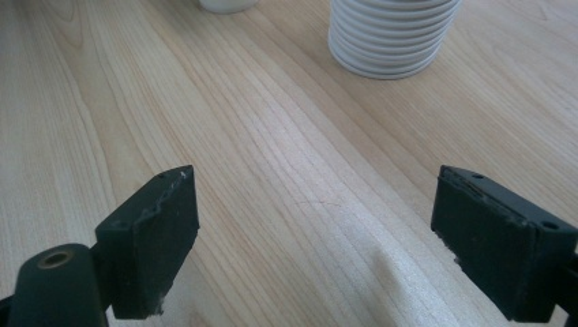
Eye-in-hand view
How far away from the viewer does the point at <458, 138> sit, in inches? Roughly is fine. It's roughly 6 in from the lens.
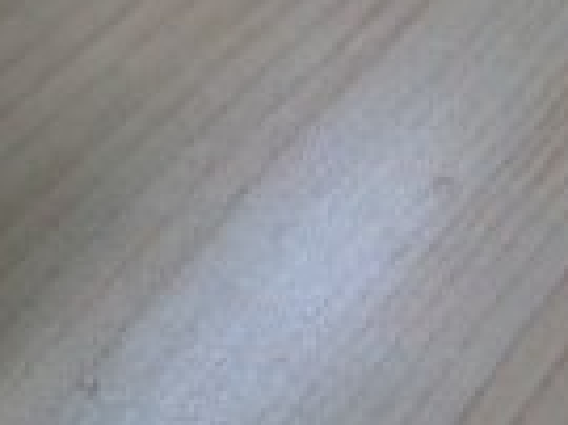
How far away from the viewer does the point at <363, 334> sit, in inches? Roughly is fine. It's roughly 5 in from the lens.
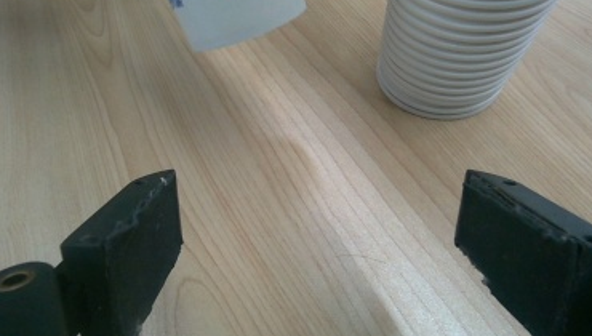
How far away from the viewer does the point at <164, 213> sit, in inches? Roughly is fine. It's roughly 3 in from the lens.
